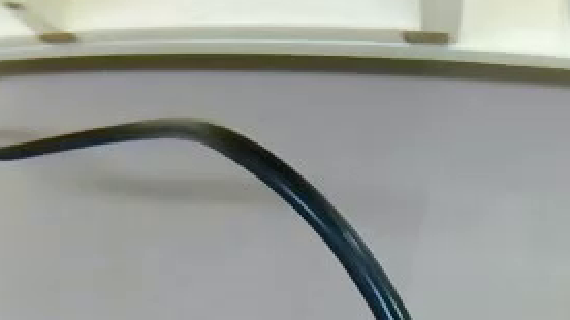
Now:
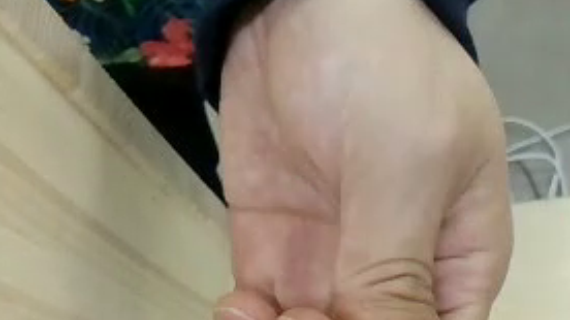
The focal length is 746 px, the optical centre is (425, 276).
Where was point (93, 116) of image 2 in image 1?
out of view
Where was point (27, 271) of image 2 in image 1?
out of view
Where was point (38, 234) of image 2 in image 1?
out of view
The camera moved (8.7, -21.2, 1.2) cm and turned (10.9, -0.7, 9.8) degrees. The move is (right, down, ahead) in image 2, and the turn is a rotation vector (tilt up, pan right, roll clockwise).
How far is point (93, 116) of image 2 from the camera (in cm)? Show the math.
In image 1: out of view, so can't triangulate
Depth ≈ 22.8 cm
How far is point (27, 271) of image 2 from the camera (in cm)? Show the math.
In image 1: out of view, so can't triangulate
Depth ≈ 18.2 cm
